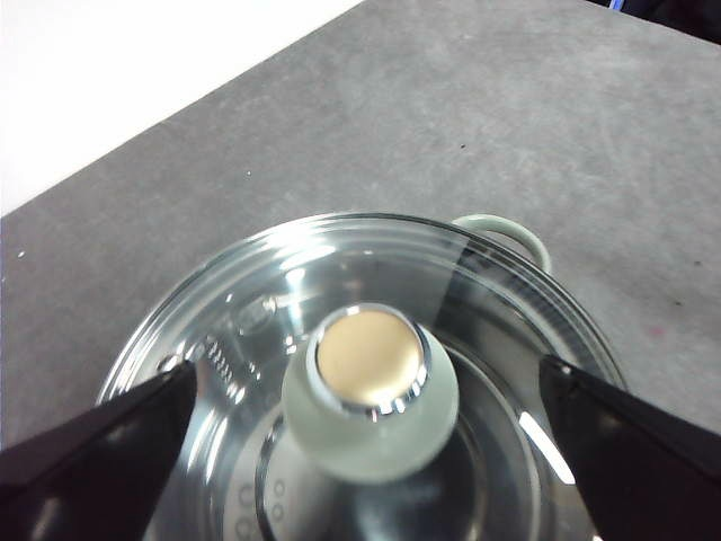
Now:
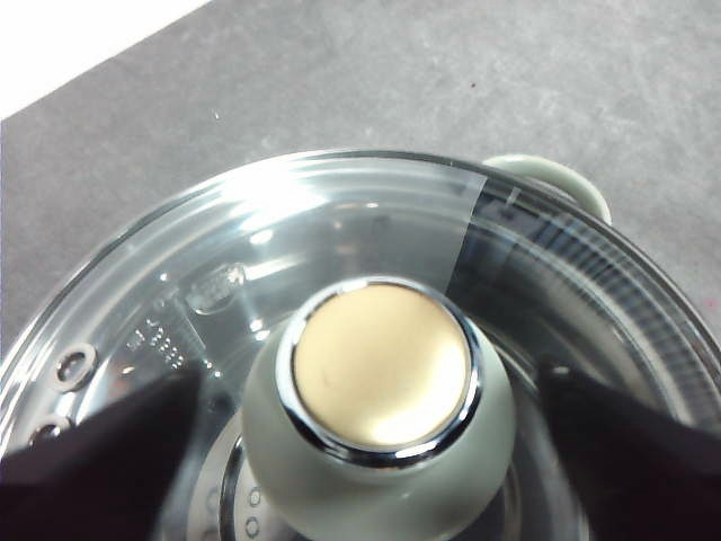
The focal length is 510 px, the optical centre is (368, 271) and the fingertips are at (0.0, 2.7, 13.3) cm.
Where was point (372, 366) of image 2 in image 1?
[364, 358]
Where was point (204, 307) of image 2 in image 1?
[246, 328]
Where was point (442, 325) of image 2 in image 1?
[407, 335]
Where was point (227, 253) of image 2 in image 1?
[266, 288]
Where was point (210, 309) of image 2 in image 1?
[249, 330]
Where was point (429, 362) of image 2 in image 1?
[398, 357]
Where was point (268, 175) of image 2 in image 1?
[296, 231]
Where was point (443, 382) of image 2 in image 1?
[406, 368]
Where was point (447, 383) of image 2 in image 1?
[409, 369]
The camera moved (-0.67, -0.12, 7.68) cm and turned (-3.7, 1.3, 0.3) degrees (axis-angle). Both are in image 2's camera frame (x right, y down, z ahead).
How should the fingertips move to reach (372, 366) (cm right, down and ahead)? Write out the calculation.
Match in image 1: (364, 358)
Lens distortion: small
Corrected for the turn = (364, 358) rotated by (3.7, -1.3, -0.3) degrees = (353, 325)
Parallax in y = 325 − 366 = -41 px
Pixels from centre = 325 − 271 = 54 px
Depth = (focal length × move down − pixels from centre × move ahead) ÷ parallax = (510 × (-0.12) − 54 × 7.68) ÷ (-41) = (-61.2 − 414.72) ÷ (-41) = -475.92 ÷ (-41) = 11.6 cm
Right of the camera = (x − centre x) × depth ÷ focal length = (372 − 368) × 11.6 ÷ 510 = 0.1 cm
Down from the camera = (y − centre y) × depth ÷ focal length = (366 − 271) × 11.6 ÷ 510 = 2.2 cm
Offset = (right, down, depth) − fingertips = (0.1, 2.2, 11.6) − (0.0, 2.7, 13.3) = (0.1, -0.5, -1.7) cm
Between the fingers? maybe
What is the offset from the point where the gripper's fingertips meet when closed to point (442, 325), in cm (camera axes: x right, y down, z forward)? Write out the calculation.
Match in image 1: (407, 335)
Lens distortion: small
Corrected for the turn = (407, 335) rotated by (3.7, -1.3, -0.3) degrees = (395, 302)
Parallax in x = 395 − 442 = -47 px
Pixels from centre = 395 − 368 = 27 px
Depth = (focal length × move right − pixels from centre × move ahead) ÷ parallax = (510 × (-0.67) − 27 × 7.68) ÷ (-47) = (-341.7 − 207.36) ÷ (-47) = -549.06 ÷ (-47) = 11.7 cm
Right of the camera = (x − centre x) × depth ÷ focal length = (442 − 368) × 11.7 ÷ 510 = 1.7 cm
Down from the camera = (y − centre y) × depth ÷ focal length = (325 − 271) × 11.7 ÷ 510 = 1.2 cm
Offset = (right, down, depth) − fingertips = (1.7, 1.2, 11.7) − (0.0, 2.7, 13.3) = (1.7, -1.5, -1.6) cm
Between the fingers? no
